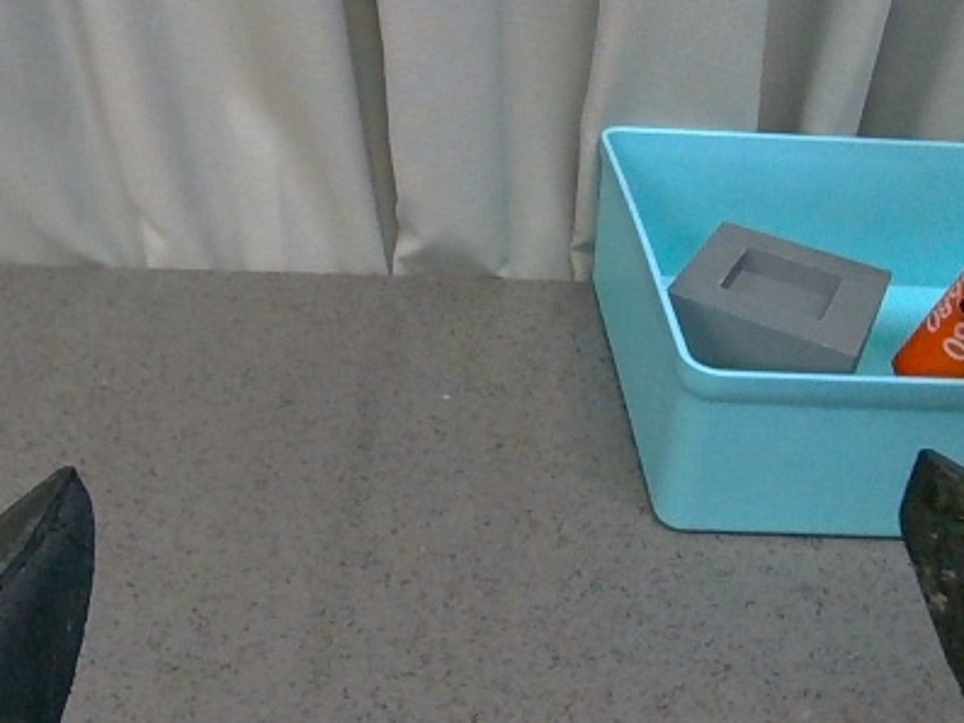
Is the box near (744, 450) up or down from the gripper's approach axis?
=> down
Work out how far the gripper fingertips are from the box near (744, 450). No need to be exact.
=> about 35 cm
